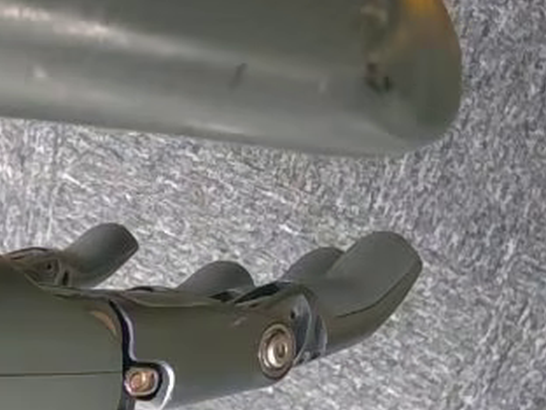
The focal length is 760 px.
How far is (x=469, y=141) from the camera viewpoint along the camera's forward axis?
64.1 cm

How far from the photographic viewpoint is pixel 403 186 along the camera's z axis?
0.68 meters

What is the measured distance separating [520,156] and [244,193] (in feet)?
0.88

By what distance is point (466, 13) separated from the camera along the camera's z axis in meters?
0.60

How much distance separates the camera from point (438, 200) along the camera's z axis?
67.5 cm

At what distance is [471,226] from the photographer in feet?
2.20

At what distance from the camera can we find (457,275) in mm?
697

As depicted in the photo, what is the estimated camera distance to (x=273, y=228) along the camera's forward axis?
765 mm

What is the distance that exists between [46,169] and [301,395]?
0.39 m

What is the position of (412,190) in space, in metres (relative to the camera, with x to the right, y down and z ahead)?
(0.121, -0.014, 0.683)

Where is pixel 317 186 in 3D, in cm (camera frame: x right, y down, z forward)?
(4.1, -1.8, 72.4)

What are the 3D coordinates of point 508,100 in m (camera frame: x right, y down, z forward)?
(0.185, -0.084, 0.615)

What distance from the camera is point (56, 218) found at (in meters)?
0.90

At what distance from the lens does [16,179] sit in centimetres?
90.8
